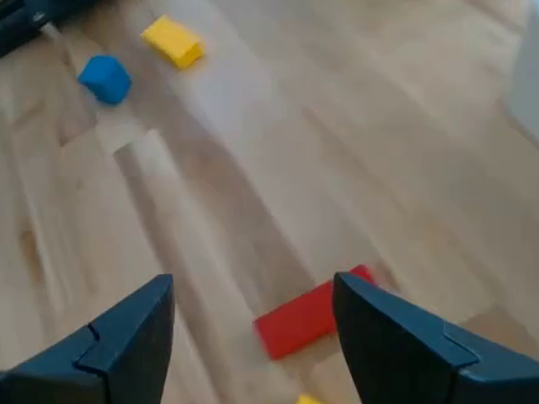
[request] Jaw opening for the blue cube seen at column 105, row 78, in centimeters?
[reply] 4.4 cm
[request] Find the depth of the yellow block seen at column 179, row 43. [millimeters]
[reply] 366 mm
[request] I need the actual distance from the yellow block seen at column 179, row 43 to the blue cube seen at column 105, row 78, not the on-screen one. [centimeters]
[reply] 7.5 cm
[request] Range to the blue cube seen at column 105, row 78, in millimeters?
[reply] 352 mm
